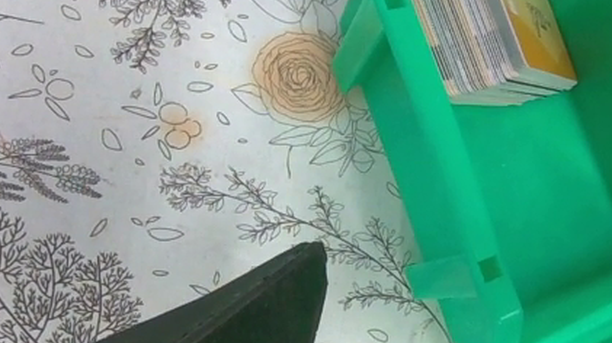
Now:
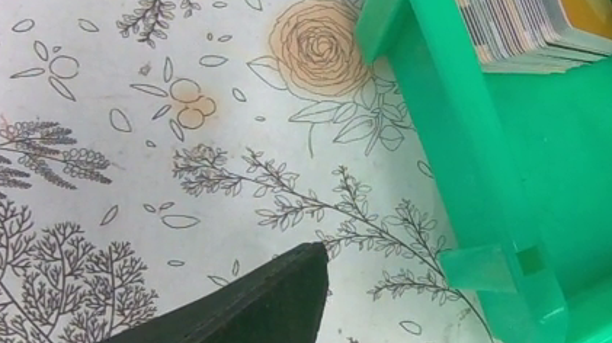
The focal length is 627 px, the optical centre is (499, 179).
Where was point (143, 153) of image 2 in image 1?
[132, 170]
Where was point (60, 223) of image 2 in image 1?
[51, 233]
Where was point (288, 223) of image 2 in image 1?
[266, 237]
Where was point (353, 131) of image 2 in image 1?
[328, 154]
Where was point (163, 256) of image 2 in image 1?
[149, 266]
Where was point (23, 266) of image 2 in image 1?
[15, 274]
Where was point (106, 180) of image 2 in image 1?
[97, 195]
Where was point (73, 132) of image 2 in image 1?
[66, 150]
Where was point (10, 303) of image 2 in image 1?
[1, 308]
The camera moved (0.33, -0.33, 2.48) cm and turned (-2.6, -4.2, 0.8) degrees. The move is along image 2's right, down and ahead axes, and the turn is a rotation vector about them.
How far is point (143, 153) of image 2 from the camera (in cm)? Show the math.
Same point in image 1: (132, 170)
Lens distortion: small
Corrected for the turn = (132, 170) rotated by (2.6, 4.2, -0.8) degrees = (191, 147)
Disparity in x = 191 − 143 = 48 px
Pixels from centre = 191 − 499 = -308 px
Depth = (focal length × move right − pixels from centre × move ahead) / disparity = (627 × 0.33 − (-308) × 2.48) / 48 = (206.91 − (-763.84)) / 48 = 970.75 / 48 = 20.2 cm
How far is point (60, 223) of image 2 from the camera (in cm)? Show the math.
Same point in image 1: (51, 233)
Lens distortion: small
Corrected for the turn = (51, 233) rotated by (2.6, 4.2, -0.8) degrees = (119, 208)
Disparity in x = 119 − 60 = 59 px
Pixels from centre = 119 − 499 = -380 px
Depth = (focal length × move right − pixels from centre × move ahead) / disparity = (627 × 0.33 − (-380) × 2.48) / 59 = (206.91 − (-942.4)) / 59 = 1149.31 / 59 = 19.5 cm
